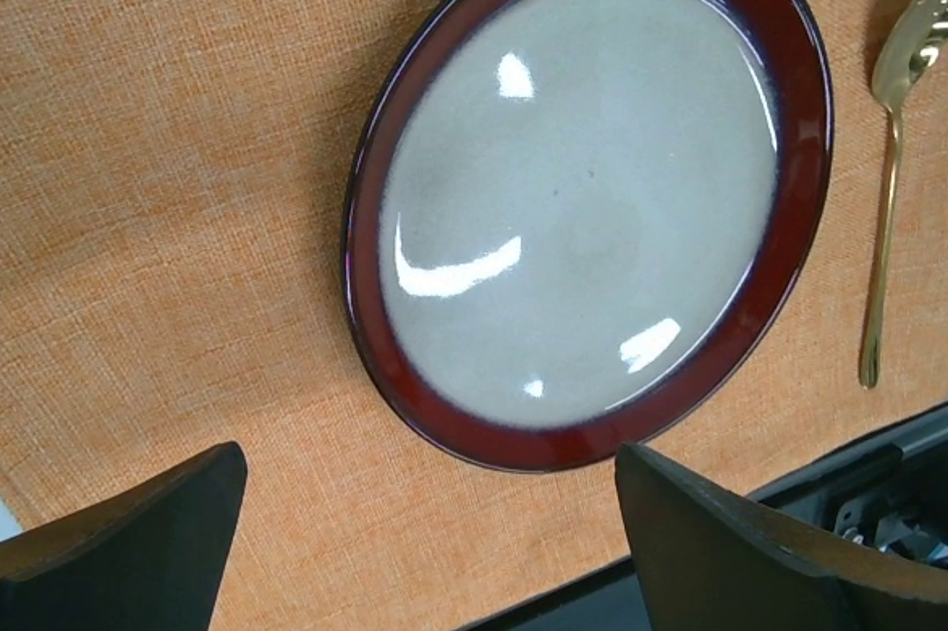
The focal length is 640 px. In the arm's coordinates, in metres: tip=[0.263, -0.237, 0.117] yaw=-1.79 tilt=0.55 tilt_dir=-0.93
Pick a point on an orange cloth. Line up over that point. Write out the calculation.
Orange cloth: pixel (133, 148)
Spot straight below the gripper: (346, 337)
Error right in the image: about -0.054 m
Error up in the image: about 0.061 m
Image right, in the arm's axes = (cos(yaw), sin(yaw)) = (cos(-1.79), sin(-1.79)) = (-0.217, -0.976)
Image up, in the arm's axes = (-sin(yaw), cos(yaw)) = (0.976, -0.217)
Move = error right * image right + error up * image up = -0.054 * (-0.217, -0.976) + 0.061 * (0.976, -0.217) = (0.071, 0.039) m
Target = tip + move = (0.263, -0.237) + (0.071, 0.039) = (0.334, -0.198) m
Distance to move = sqrt(0.071^2 + 0.039^2) = 0.081 m
Lined up to begin with (within 0.02 m)? 0.081 >= 0.02, so no
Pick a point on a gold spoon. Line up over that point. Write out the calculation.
Gold spoon: pixel (918, 38)
Spot straight below the gripper: (346, 337)
Error right in the image: about 0.238 m
Error up in the image: about 0.089 m
Image right, in the arm's axes = (cos(yaw), sin(yaw)) = (cos(-1.79), sin(-1.79)) = (-0.217, -0.976)
Image up, in the arm's axes = (-sin(yaw), cos(yaw)) = (0.976, -0.217)
Move = error right * image right + error up * image up = 0.238 * (-0.217, -0.976) + 0.089 * (0.976, -0.217) = (0.035, -0.252) m
Target = tip + move = (0.263, -0.237) + (0.035, -0.252) = (0.298, -0.489) m
Distance to move = sqrt(0.035^2 + (-0.252)^2) = 0.254 m
Lined up to begin with (within 0.02 m)? 0.254 >= 0.02, so no
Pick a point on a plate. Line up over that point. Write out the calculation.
Plate: pixel (586, 194)
Spot straight below the gripper: (346, 337)
Error right in the image: about 0.095 m
Error up in the image: about 0.038 m
Image right, in the arm's axes = (cos(yaw), sin(yaw)) = (cos(-1.79), sin(-1.79)) = (-0.217, -0.976)
Image up, in the arm's axes = (-sin(yaw), cos(yaw)) = (0.976, -0.217)
Move = error right * image right + error up * image up = 0.095 * (-0.217, -0.976) + 0.038 * (0.976, -0.217) = (0.016, -0.101) m
Target = tip + move = (0.263, -0.237) + (0.016, -0.101) = (0.279, -0.338) m
Distance to move = sqrt(0.016^2 + (-0.101)^2) = 0.102 m
Lined up to begin with (within 0.02 m)? 0.102 >= 0.02, so no
